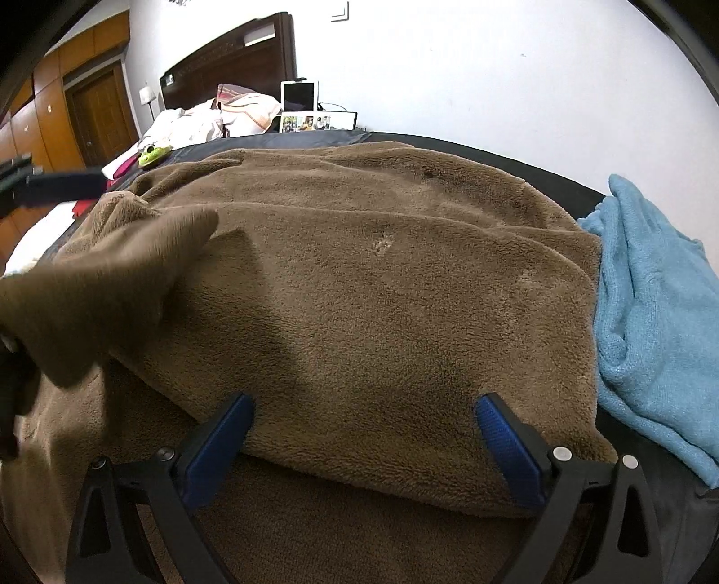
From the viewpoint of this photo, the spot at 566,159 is 54.8 cm away.
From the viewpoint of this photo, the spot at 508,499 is 7.9 cm away.
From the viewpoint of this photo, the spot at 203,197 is 21.9 cm away.
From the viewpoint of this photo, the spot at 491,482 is 8.5 cm away.
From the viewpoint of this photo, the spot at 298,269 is 14.8 cm away.
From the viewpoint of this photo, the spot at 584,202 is 26.3 cm away.
